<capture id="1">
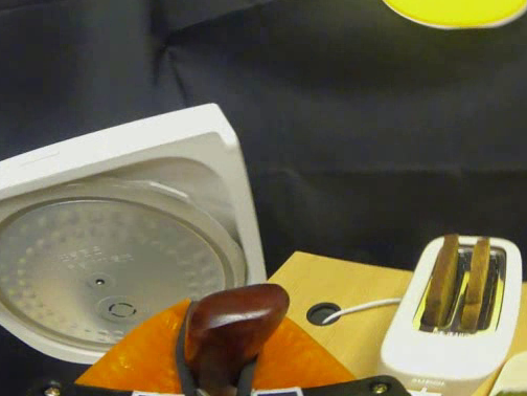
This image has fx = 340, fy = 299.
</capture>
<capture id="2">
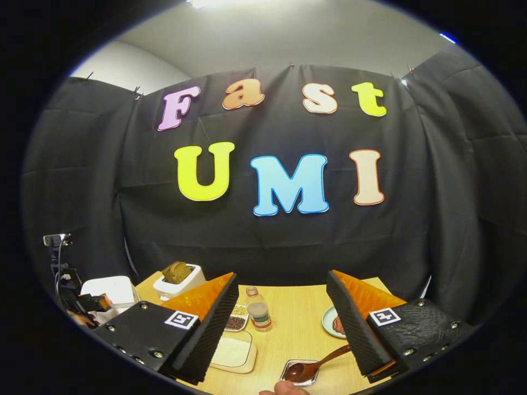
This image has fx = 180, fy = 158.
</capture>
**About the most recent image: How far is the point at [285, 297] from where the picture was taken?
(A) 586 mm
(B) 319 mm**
A

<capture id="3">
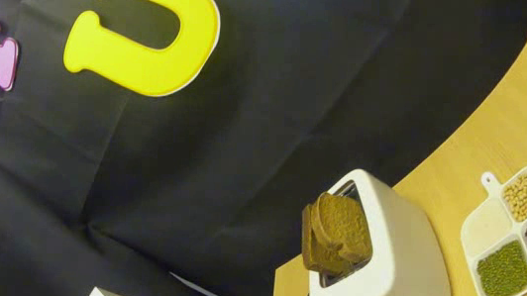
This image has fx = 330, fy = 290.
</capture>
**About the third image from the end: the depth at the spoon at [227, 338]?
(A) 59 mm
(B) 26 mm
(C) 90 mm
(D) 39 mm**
C

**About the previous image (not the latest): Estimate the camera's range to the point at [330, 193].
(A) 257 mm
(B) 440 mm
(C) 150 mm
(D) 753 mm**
D

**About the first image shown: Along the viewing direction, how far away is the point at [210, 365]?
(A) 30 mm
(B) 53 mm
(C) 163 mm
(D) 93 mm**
D

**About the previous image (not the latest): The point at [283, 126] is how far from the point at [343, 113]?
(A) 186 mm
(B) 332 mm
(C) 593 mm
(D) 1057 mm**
B

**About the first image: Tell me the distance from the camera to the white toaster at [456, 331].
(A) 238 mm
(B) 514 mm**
A

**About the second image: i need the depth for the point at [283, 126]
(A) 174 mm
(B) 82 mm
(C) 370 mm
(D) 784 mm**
D

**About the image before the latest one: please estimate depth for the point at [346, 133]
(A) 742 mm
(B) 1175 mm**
A

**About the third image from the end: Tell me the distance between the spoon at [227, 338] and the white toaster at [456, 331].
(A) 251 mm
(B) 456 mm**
A

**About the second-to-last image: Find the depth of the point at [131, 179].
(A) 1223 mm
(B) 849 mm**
B

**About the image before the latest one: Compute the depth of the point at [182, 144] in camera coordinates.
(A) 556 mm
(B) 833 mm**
B

